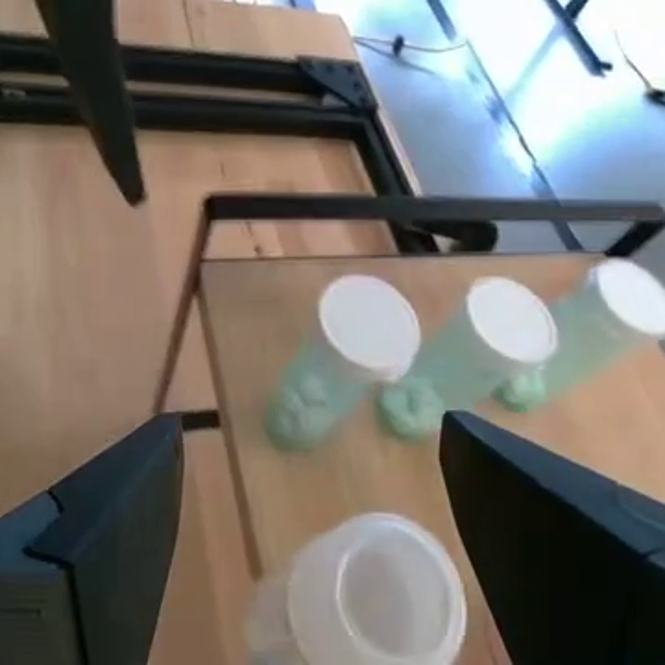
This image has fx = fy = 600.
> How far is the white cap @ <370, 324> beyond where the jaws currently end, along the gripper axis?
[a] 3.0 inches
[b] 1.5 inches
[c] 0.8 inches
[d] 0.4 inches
[b]
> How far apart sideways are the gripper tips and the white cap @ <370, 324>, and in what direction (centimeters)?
1.5 centimeters to the right.
